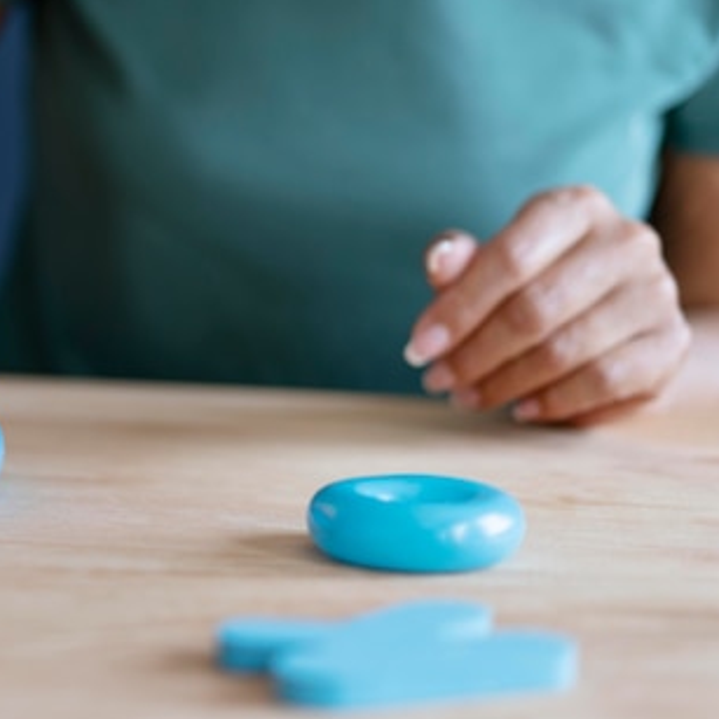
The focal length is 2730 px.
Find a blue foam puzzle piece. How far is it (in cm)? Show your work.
Pixel: (396, 654)
Edges: (218, 654), (574, 659)
Apparent span = √((574 - 218)² + (659 - 654)²) = 356 px
Physical span ≈ 8.8 cm
Distance = focal length × physical span / apparent span = 2730 × 8.8 / 356 = 67.5 cm
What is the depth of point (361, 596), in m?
0.737
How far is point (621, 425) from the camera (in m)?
0.959
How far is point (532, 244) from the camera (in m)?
0.935
